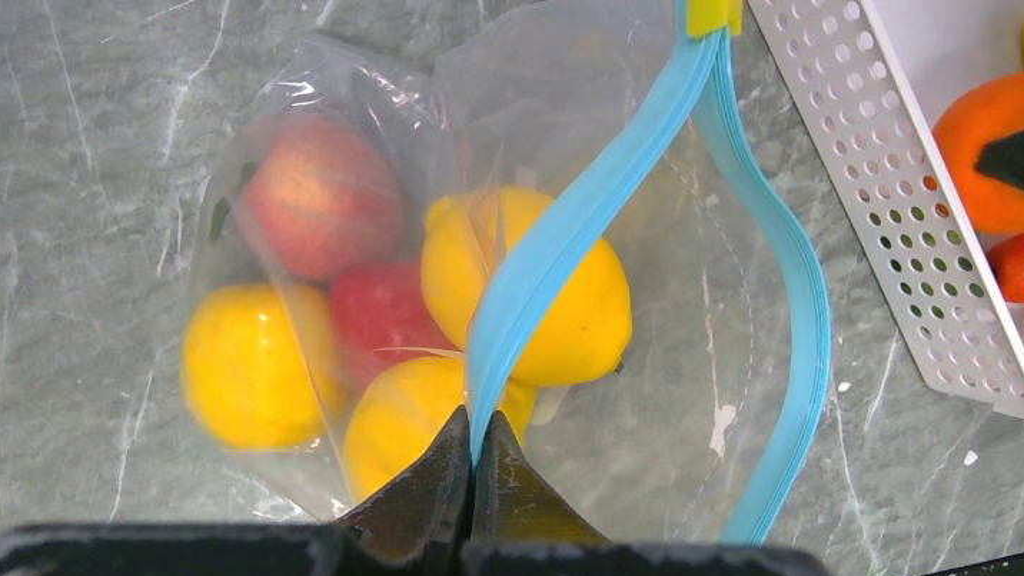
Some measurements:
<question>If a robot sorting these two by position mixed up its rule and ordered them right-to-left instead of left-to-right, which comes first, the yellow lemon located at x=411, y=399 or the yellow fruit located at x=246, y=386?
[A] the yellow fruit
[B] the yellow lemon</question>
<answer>[B] the yellow lemon</answer>
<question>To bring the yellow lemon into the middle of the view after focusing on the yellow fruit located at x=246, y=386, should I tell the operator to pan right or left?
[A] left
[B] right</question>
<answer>[B] right</answer>
